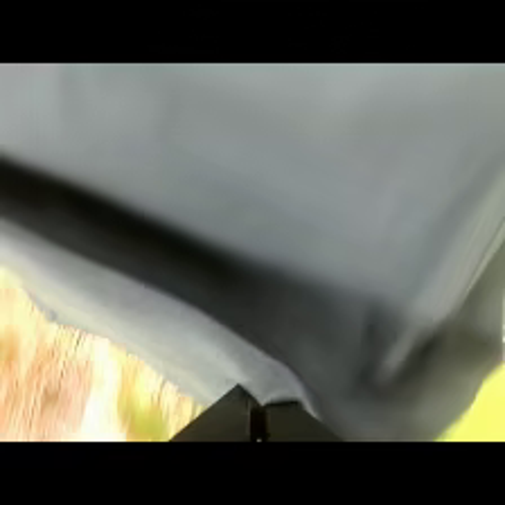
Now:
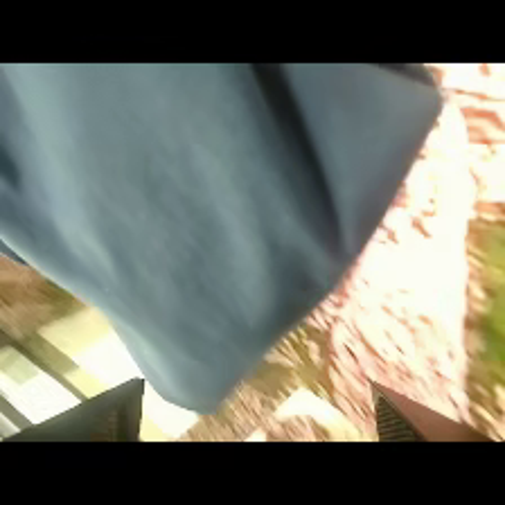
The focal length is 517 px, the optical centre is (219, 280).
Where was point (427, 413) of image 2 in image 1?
on the gripper
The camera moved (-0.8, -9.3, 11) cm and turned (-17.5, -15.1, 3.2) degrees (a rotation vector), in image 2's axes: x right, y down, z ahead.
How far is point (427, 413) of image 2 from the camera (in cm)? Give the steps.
Match in image 1: it moves with the camera, so can't triangulate
Depth ≈ 13.3 cm
